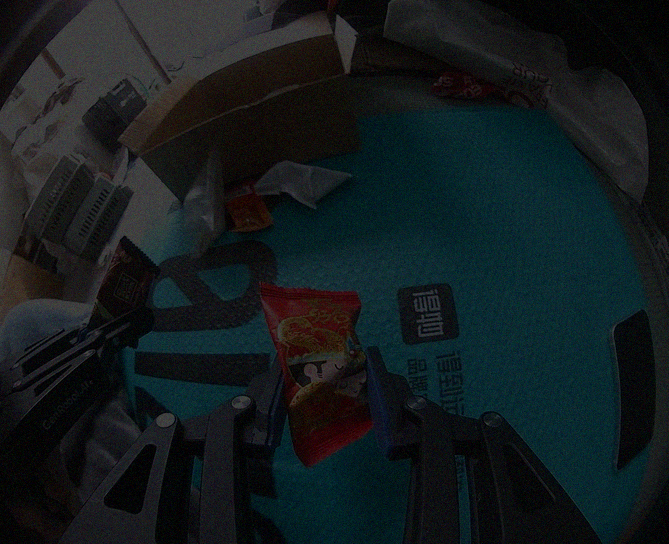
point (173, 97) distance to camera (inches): 9.6
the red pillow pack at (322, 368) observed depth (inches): 3.8
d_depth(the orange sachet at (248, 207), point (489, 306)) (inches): 3.1
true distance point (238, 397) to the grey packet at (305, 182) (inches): 6.4
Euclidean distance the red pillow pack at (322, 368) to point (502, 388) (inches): 4.9
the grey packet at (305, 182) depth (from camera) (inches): 7.4
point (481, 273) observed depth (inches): 6.4
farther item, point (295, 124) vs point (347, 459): point (295, 124)
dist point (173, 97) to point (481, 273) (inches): 17.0
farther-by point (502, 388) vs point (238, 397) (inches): 2.0
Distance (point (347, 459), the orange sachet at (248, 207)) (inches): 8.8
